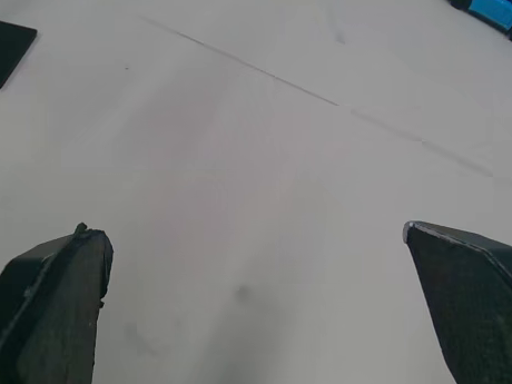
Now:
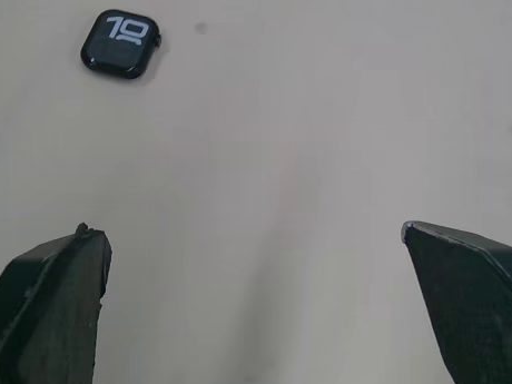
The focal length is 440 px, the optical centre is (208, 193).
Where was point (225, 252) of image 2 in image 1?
out of view
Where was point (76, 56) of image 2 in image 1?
hidden
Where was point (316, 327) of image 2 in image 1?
out of view
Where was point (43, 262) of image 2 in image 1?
on the gripper
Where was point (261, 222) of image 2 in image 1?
out of view
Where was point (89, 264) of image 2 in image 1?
on the gripper
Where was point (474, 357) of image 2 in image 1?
on the gripper
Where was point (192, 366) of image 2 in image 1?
out of view
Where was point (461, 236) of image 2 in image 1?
on the gripper
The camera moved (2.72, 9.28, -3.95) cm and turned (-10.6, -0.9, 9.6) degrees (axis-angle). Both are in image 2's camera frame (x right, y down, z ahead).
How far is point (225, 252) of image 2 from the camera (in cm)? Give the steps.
In image 1: out of view, so can't triangulate
Estimated depth ≈ 18.6 cm
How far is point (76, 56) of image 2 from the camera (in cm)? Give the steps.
In image 1: hidden, so can't triangulate
Estimated depth ≈ 22.2 cm
